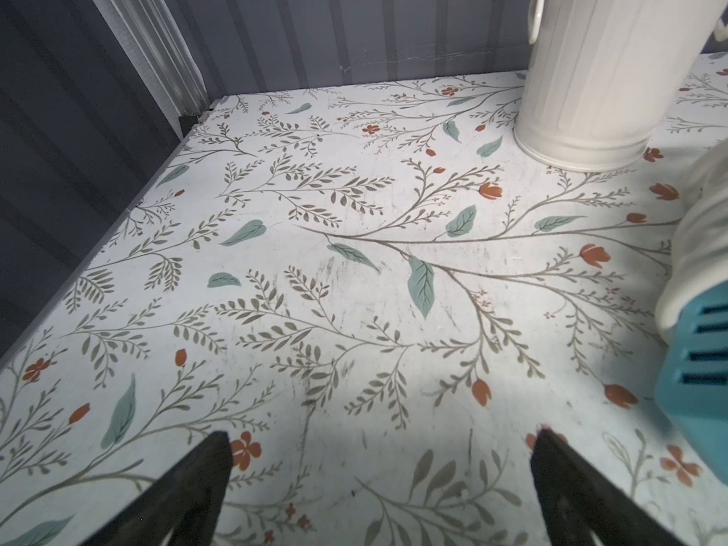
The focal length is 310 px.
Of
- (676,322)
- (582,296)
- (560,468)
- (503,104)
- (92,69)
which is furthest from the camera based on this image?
(92,69)

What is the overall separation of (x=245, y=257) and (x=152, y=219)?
0.317 feet

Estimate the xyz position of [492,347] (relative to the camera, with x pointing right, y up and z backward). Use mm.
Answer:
(61, -33, -142)

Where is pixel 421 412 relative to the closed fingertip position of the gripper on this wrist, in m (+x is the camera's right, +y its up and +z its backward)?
(0.020, -0.006, -0.036)

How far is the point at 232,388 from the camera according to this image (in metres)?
0.151

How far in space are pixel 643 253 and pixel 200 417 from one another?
0.781 ft

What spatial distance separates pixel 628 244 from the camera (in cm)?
16.2

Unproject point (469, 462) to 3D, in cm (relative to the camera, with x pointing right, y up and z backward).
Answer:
(4.1, -6.9, -11.8)

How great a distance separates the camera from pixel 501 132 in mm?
238

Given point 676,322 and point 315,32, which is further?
point 315,32

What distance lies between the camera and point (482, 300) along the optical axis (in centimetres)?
15.6

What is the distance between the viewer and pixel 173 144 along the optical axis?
41.6cm

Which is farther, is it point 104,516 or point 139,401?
point 139,401

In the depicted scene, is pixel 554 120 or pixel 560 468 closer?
pixel 560 468

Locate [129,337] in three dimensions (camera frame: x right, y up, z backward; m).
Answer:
(-0.131, -0.034, -0.179)

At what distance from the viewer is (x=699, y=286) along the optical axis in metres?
0.107

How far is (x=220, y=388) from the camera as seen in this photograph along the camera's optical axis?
15.2cm

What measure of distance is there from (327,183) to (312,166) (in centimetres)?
2.7

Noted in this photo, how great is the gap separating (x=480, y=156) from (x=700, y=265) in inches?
5.78

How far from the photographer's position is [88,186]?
31.5 cm

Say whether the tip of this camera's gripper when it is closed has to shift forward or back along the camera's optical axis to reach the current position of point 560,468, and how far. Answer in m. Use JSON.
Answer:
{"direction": "back", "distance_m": 0.019}

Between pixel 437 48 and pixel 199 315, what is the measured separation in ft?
1.159

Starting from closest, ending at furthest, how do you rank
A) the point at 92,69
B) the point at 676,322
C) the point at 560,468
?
the point at 560,468, the point at 676,322, the point at 92,69

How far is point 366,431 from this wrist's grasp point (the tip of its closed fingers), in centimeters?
3.7

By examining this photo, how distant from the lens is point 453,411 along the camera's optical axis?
129 mm

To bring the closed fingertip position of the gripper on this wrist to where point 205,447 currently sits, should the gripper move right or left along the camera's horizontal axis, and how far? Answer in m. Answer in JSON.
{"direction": "left", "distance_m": 0.049}
